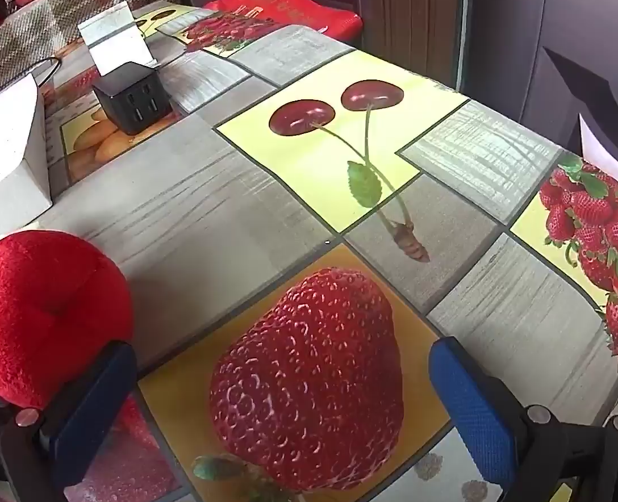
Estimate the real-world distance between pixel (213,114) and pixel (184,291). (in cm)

13.4cm or so.

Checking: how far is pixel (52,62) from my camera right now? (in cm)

Roughly 39.3cm from the viewpoint.

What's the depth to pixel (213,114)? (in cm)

Depth: 21.6cm.

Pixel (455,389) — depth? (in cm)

I'd estimate 8.7cm.

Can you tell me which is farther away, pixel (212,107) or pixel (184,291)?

pixel (212,107)

